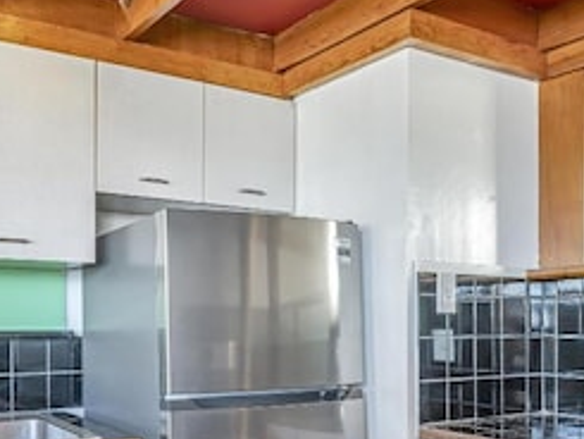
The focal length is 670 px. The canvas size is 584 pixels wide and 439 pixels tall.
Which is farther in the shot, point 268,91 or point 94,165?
point 268,91

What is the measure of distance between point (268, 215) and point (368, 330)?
584 millimetres

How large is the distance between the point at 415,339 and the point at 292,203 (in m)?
0.71

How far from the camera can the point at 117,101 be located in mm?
2159

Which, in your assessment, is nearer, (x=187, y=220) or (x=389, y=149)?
(x=187, y=220)

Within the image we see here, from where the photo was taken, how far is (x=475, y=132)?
8.07 feet

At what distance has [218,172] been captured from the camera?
239 centimetres

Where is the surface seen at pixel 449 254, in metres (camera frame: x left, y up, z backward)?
(-0.49, -0.12, -2.32)

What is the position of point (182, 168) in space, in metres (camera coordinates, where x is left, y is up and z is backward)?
(0.39, 0.17, -2.29)

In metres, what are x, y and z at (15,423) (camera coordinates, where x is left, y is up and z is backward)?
(0.90, -0.66, -1.98)

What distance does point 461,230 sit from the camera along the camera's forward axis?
2379mm

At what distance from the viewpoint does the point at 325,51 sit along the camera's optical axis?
2.51 meters

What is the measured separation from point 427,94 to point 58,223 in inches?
49.3

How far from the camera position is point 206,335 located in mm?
1816

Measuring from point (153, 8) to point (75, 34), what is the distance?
27 cm

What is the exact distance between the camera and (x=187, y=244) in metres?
1.82

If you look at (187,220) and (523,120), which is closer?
(187,220)

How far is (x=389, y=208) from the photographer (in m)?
2.29

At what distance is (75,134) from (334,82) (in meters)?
0.96

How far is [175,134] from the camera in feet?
7.50

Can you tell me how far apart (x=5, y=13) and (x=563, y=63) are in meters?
1.89
